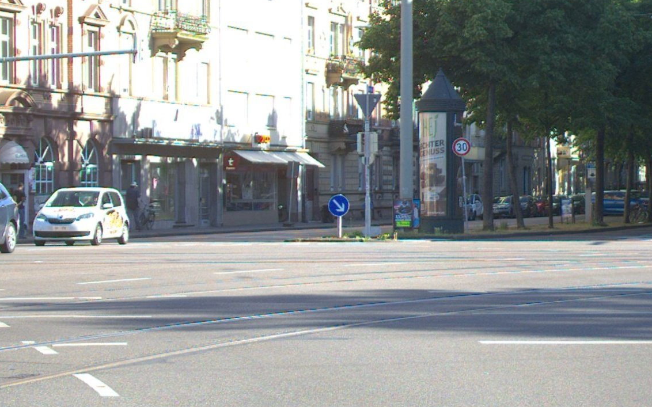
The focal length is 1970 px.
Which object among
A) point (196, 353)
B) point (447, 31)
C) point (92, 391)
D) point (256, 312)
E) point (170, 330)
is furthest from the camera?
point (447, 31)

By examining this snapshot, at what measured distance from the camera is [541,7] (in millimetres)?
68407

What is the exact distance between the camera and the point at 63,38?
72.2 meters

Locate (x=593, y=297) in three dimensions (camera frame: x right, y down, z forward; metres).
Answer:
(3.09, 1.09, 22.67)

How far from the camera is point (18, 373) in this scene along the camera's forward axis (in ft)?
47.0

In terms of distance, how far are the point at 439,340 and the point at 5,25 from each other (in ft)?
173

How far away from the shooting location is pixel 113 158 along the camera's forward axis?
7653 centimetres

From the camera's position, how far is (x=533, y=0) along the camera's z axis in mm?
69706

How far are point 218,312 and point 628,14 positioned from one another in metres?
50.0

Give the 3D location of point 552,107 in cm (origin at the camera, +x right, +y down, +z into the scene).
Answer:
(892, -376, 7757)

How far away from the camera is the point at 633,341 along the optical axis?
17.3m

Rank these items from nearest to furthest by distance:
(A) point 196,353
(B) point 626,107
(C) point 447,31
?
(A) point 196,353, (C) point 447,31, (B) point 626,107

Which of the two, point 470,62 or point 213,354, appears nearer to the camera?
point 213,354

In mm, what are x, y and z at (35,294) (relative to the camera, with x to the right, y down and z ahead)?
(-3529, 1100, 24169)

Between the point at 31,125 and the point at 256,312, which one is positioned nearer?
the point at 256,312

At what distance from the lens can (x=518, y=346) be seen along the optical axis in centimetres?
1658

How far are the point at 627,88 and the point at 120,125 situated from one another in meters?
19.4

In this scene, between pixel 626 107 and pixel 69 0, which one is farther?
pixel 626 107

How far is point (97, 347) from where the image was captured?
1624 cm

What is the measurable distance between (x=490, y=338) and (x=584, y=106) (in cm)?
6270

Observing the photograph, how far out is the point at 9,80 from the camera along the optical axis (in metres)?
68.1

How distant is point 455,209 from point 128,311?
148ft

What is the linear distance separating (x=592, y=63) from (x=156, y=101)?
63.0 feet
